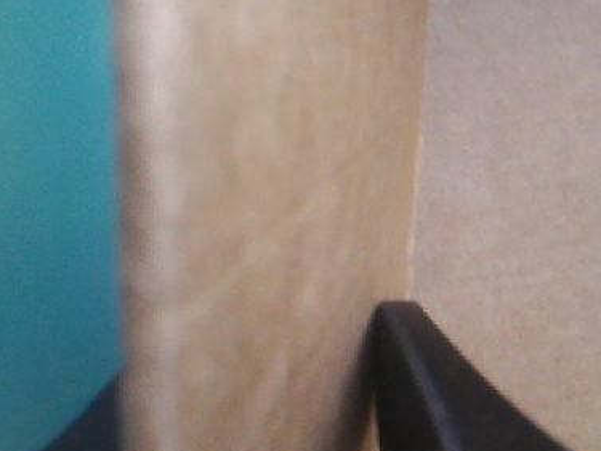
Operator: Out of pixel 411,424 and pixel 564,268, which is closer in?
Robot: pixel 411,424
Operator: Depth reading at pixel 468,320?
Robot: 16.4 centimeters
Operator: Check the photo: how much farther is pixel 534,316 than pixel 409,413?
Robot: 6.7 centimeters
